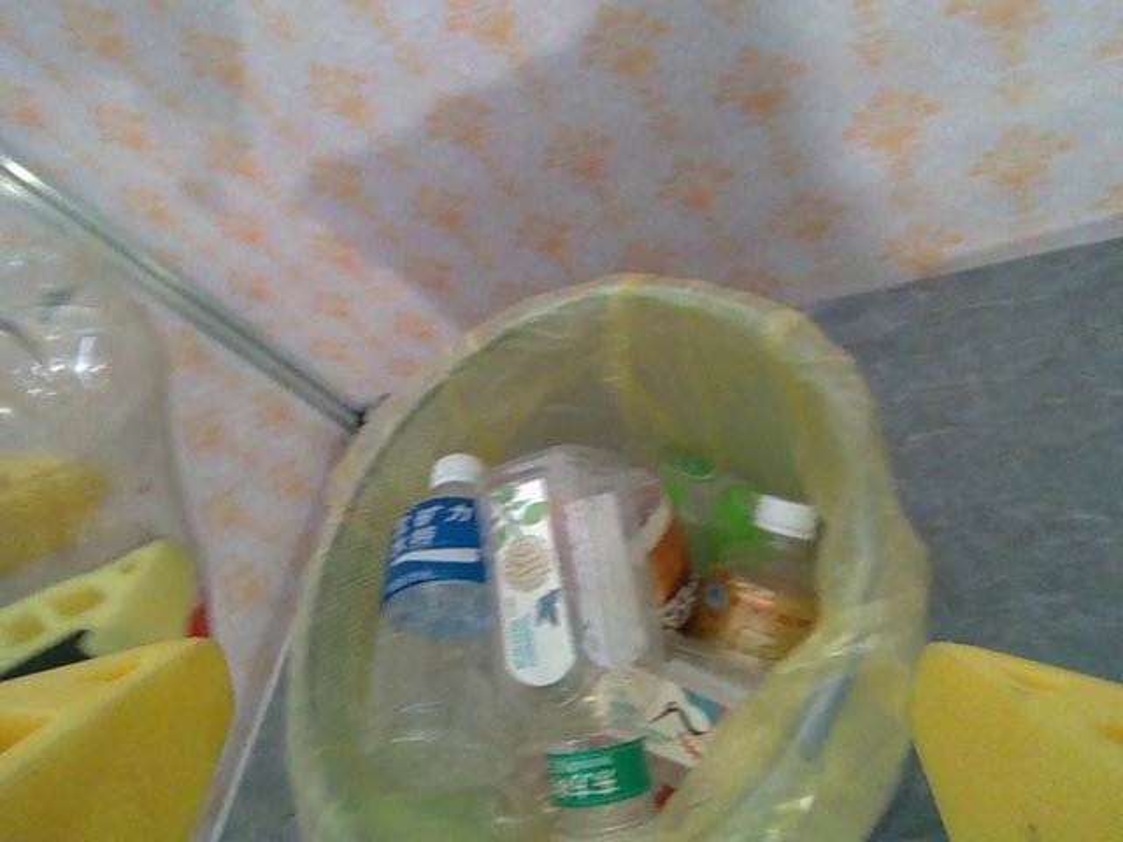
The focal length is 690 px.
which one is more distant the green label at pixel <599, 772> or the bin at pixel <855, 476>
The green label
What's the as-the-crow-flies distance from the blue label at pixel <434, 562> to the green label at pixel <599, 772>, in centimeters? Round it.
Roughly 11 centimeters
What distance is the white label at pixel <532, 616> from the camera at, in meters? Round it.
Roughly 0.26 meters
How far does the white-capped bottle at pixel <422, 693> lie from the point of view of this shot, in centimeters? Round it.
Roughly 28 centimeters
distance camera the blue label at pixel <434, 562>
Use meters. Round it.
Roughly 0.31 meters
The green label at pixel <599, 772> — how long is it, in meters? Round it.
Roughly 0.04 meters
